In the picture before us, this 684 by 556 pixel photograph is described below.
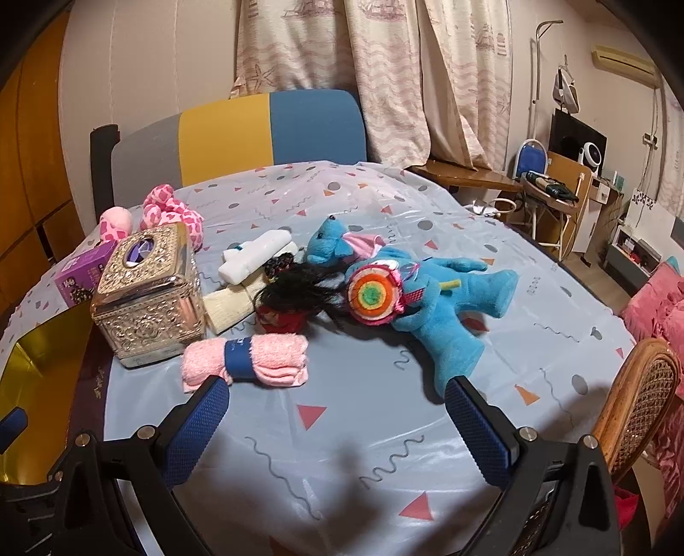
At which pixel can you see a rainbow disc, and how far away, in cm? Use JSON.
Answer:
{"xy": [372, 295], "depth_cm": 26.1}

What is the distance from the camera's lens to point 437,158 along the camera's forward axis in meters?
1.08

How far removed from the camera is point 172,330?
9.33 inches

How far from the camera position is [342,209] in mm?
550

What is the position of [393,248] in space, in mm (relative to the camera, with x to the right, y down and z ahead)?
(81, -70, 361)

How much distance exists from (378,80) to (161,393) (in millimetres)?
1215

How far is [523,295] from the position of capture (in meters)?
0.34

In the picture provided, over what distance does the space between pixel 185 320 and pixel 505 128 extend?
5.665ft

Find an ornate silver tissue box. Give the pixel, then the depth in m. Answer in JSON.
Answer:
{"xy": [150, 300], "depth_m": 0.206}

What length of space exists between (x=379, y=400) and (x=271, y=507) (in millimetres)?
134

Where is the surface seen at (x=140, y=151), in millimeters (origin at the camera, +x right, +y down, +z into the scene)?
(-817, -615, 739)

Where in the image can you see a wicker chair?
(637,402)

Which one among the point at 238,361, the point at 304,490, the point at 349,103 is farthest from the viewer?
the point at 349,103

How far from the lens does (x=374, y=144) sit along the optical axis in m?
0.94

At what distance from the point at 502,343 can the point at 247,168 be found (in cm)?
98.0

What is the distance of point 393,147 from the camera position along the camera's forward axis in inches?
37.67

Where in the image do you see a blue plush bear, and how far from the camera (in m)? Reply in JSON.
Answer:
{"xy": [445, 295], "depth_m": 0.256}

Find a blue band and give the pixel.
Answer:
[252,359]

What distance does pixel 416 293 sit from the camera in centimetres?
23.8

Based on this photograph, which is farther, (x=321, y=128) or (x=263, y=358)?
(x=321, y=128)

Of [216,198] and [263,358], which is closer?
[263,358]

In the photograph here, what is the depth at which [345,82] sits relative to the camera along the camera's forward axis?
86.1 centimetres
